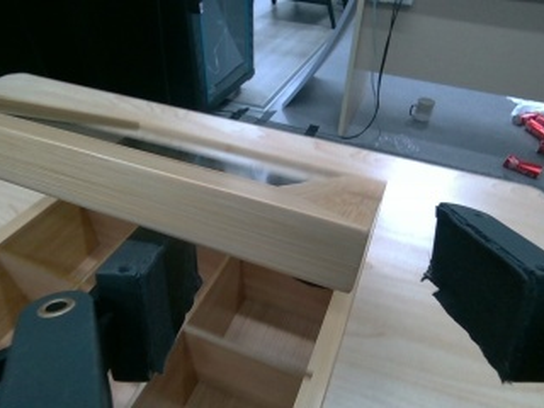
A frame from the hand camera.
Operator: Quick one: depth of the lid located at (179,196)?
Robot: 7.7 centimetres.
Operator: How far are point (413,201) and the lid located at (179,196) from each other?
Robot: 35.6 centimetres.
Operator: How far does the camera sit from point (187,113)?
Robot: 52.9 centimetres.
